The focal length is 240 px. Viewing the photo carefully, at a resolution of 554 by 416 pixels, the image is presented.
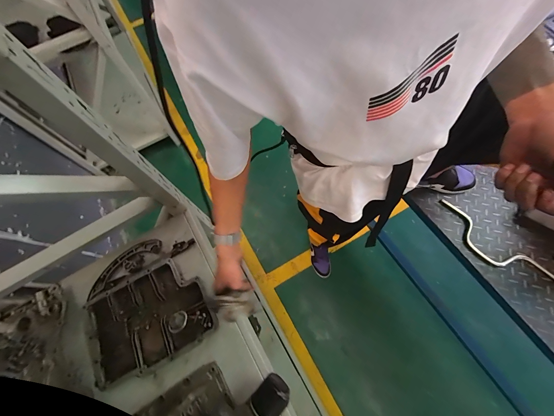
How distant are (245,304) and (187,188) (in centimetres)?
159.1

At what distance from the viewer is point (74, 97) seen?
43.1 centimetres

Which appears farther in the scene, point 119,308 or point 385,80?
point 119,308

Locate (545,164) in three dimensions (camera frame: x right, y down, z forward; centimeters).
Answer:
(33.3, -5.4, 30.4)

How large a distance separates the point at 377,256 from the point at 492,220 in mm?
681

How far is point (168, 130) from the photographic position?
5.855 ft

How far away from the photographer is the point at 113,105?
2.002m

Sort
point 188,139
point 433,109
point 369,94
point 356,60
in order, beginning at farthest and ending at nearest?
point 188,139 → point 433,109 → point 369,94 → point 356,60

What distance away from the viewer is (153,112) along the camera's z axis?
1.890 meters

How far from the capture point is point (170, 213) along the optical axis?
0.800 metres

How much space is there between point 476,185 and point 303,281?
924mm

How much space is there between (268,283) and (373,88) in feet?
4.260

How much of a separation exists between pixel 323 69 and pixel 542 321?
88.5cm

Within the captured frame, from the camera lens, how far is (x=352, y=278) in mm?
1370

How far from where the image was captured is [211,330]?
24.78 inches

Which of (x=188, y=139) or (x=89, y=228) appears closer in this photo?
(x=89, y=228)

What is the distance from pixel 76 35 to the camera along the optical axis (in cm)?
116.5

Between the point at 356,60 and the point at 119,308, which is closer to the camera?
the point at 356,60

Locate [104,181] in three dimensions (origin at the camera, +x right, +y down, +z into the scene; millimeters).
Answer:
(-419, -64, 596)

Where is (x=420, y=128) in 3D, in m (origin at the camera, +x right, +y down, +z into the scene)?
(0.162, -0.090, 0.276)

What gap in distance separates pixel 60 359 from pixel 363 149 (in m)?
0.860

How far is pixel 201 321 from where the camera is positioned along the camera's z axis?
2.116 feet

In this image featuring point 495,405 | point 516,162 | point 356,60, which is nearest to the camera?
point 356,60
